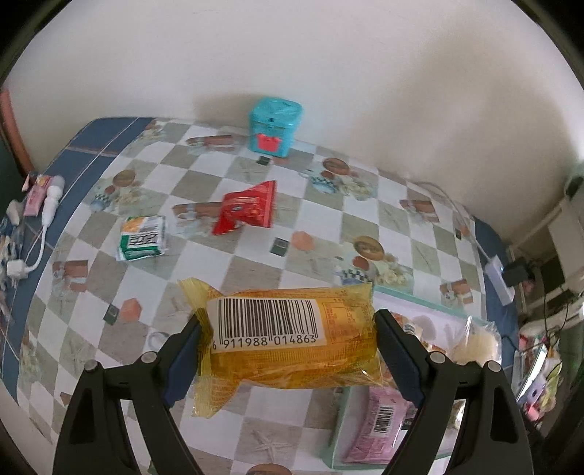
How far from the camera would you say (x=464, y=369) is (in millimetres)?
56

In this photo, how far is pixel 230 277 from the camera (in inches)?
10.46

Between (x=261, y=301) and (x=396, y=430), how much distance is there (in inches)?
9.08

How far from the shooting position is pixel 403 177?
43.4 cm

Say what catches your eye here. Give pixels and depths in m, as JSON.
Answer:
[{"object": "yellow packet", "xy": [292, 344], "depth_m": 0.093}, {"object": "red snack bag", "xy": [248, 214], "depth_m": 0.258}, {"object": "table", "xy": [226, 263], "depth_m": 0.273}, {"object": "teal box", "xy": [276, 126], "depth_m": 0.315}, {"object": "green-and-white packet", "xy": [142, 238], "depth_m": 0.238}]

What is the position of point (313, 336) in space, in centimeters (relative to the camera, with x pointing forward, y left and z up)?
(9.6, -1.0, -3.8)

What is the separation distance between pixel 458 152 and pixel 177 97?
0.61 meters

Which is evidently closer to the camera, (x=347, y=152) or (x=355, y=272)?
(x=355, y=272)

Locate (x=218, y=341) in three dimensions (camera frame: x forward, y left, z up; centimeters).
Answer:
(8.9, 3.2, -3.9)

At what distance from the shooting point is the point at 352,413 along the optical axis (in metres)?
0.21

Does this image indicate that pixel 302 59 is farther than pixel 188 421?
Yes

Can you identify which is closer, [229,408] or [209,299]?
[209,299]

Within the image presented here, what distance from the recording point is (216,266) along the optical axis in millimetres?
269

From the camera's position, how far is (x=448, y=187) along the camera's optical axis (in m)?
0.42

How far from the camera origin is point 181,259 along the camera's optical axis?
0.26 m

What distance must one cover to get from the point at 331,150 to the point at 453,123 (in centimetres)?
26.7

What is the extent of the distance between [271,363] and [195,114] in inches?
19.92

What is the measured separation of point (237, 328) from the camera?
9.2 centimetres
